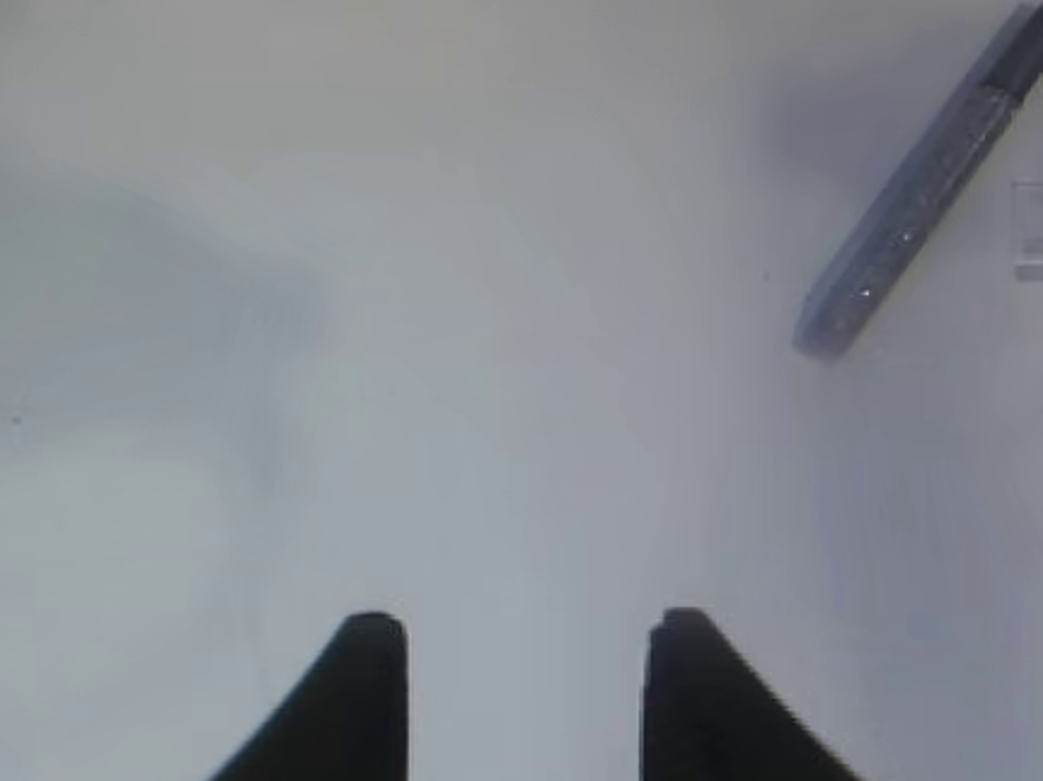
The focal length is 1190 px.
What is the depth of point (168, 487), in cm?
34.3
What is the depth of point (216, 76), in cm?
35.4
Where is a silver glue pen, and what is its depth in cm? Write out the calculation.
Location: (949, 155)
Opposite edges: (909, 161), (958, 197)
Apparent size = √((958 - 909)² + (197 - 161)²) = 61 px
Real size ≈ 1.9 cm
Distance = focal length × real size / apparent size = 1190 × 1.9 / 61 = 37.1 cm
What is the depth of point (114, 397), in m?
0.344
